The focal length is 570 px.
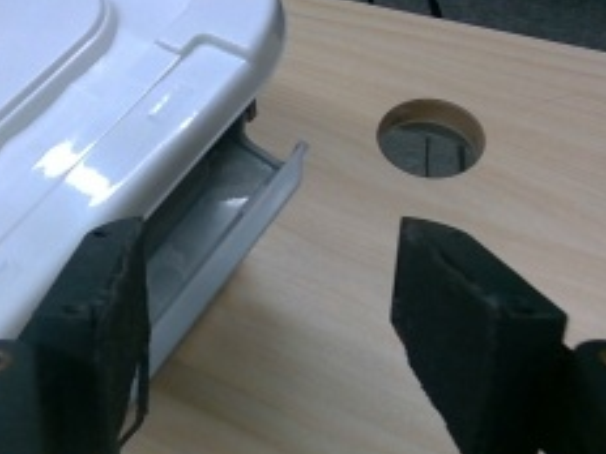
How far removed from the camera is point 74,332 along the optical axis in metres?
0.07

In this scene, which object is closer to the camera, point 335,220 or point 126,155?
point 126,155

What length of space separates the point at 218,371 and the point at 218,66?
0.13 m

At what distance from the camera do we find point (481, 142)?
286mm

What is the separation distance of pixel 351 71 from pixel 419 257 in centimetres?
23.0

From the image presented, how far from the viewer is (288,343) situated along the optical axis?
23.0 cm

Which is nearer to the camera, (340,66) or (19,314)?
(19,314)

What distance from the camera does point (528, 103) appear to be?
0.961ft

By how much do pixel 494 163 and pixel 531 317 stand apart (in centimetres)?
21.1

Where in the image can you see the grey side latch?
(225, 228)

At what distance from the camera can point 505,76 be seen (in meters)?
0.30

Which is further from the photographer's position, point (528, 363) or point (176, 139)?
point (176, 139)

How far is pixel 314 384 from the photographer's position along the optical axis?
221mm

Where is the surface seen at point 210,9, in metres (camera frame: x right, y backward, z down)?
(-0.024, -0.141, -0.055)

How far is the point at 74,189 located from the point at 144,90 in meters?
0.03

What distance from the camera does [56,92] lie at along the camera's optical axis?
0.14 metres

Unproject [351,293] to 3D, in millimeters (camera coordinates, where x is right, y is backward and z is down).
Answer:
(19, -241, 28)

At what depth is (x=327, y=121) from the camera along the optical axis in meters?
0.29
